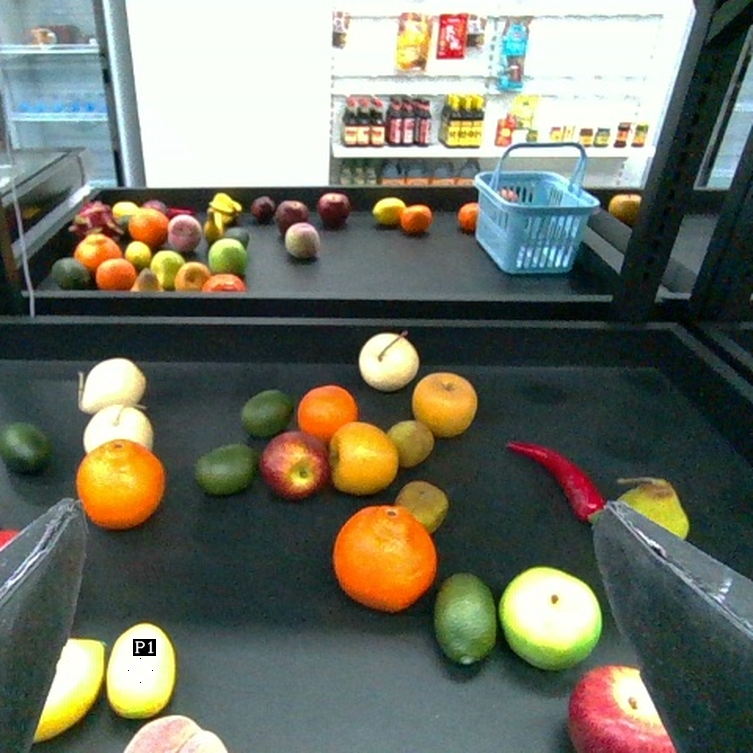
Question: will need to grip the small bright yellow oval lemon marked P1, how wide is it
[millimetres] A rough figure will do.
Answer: 55

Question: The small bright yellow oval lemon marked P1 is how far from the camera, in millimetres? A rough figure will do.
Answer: 492

